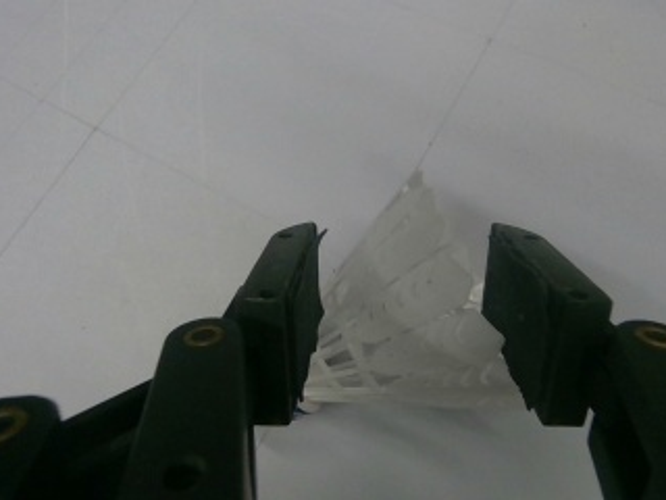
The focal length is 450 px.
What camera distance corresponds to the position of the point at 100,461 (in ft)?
0.216

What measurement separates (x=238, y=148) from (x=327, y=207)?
0.137 feet

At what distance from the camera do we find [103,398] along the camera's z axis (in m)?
0.152

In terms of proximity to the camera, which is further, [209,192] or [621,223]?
[209,192]

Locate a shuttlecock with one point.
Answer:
(406,313)

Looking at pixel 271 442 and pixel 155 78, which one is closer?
pixel 271 442

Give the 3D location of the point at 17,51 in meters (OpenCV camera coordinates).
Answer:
(-0.132, -0.084, 0.199)

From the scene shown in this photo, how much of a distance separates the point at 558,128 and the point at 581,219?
3.5cm

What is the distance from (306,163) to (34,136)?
11.0 centimetres

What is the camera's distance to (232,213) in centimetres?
16.4

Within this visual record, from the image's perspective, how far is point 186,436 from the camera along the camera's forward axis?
5.4 cm

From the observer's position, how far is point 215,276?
0.158 metres

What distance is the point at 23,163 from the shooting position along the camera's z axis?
0.182 m

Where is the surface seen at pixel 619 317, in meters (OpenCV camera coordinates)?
(0.090, 0.021, 0.135)

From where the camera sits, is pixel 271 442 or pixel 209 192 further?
pixel 209 192

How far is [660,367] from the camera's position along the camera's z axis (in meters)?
0.060

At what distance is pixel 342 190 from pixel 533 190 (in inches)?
2.60

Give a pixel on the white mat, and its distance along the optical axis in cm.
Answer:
[136, 134], 17.9 cm

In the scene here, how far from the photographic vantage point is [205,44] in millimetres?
186
